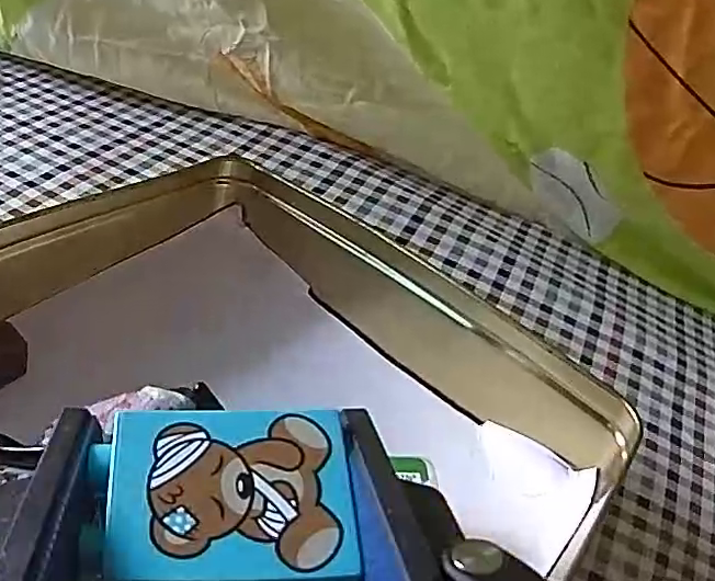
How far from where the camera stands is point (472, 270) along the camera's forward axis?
34.8 centimetres

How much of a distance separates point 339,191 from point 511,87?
0.368 ft

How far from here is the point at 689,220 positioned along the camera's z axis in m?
0.33

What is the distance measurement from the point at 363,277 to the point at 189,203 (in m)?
0.08

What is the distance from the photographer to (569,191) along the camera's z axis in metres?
0.37

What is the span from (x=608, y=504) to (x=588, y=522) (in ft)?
0.04

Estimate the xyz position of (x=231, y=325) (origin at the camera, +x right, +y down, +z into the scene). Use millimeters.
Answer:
(-47, 13, 253)

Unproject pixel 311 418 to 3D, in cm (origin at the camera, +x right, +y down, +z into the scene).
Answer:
(-0.7, 2.1, 11.0)

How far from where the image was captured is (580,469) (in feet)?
0.75

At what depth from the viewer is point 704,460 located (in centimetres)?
27.9

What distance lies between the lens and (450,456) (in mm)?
237

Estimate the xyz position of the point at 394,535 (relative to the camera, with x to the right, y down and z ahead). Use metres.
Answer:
(0.006, 0.032, 0.086)

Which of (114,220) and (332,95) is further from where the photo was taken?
(332,95)

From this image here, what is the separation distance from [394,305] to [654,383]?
0.499ft

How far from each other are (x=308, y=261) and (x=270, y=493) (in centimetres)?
18.4

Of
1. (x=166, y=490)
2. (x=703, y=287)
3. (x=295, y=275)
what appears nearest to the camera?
(x=166, y=490)

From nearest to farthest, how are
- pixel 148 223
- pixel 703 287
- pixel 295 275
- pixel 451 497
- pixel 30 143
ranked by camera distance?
1. pixel 451 497
2. pixel 148 223
3. pixel 295 275
4. pixel 30 143
5. pixel 703 287

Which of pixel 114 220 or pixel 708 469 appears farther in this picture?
pixel 708 469

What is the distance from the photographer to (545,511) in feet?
0.72

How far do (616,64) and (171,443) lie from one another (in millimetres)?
293

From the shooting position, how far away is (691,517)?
0.25 metres

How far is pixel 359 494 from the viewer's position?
0.328ft

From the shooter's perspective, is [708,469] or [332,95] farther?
[332,95]
